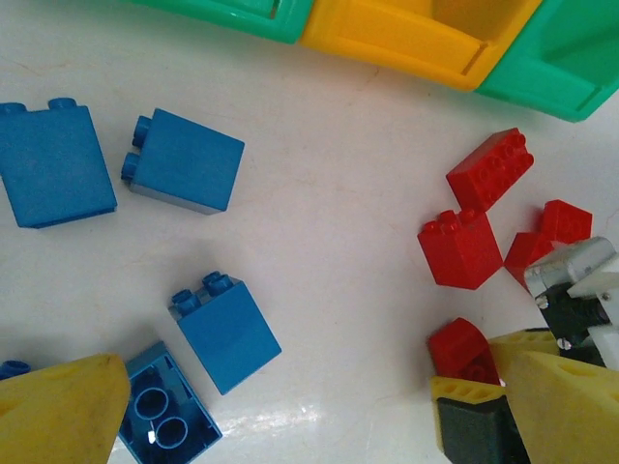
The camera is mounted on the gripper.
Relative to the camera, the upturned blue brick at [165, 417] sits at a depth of 15.8cm.
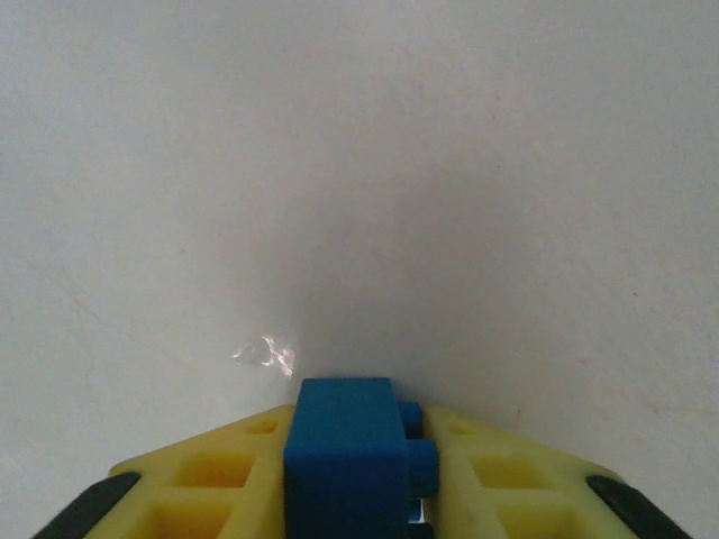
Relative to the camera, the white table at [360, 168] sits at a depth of 9.3cm.
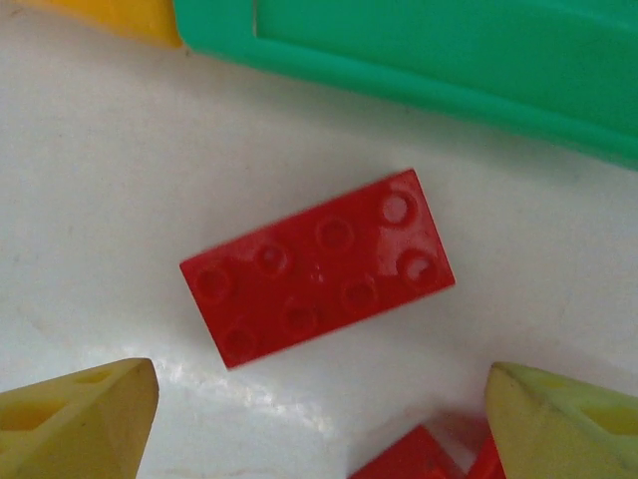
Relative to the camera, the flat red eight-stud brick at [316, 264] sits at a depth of 9.7cm.
